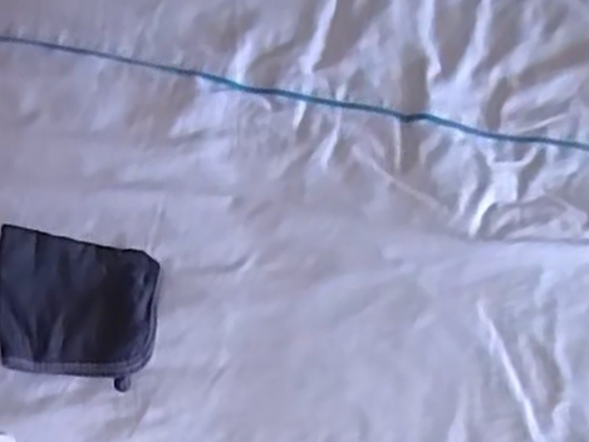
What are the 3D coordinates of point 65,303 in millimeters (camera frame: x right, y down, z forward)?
(-197, 70, 729)

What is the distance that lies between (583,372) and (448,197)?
0.630ft

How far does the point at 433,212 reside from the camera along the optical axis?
2.841ft

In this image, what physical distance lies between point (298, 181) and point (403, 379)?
208 mm

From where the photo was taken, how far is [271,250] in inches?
32.12

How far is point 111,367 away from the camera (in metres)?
0.722

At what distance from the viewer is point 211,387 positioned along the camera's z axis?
0.748 meters

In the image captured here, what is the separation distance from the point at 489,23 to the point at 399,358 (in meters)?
0.367

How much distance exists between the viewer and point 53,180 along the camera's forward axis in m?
0.796

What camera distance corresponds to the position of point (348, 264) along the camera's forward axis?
2.704ft

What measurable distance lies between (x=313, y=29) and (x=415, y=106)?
4.90 inches

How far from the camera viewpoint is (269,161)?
33.92 inches

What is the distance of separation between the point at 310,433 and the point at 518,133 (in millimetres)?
368

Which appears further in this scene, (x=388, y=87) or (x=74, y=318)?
(x=388, y=87)

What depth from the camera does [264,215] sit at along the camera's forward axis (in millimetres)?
824

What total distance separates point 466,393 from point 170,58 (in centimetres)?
41.7

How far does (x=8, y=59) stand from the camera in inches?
33.56

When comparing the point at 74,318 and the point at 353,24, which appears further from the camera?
the point at 353,24

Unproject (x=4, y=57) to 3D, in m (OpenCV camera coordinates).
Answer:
(-0.291, -0.167, 0.852)

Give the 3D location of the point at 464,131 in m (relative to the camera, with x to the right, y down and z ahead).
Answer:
(0.151, -0.082, 0.911)
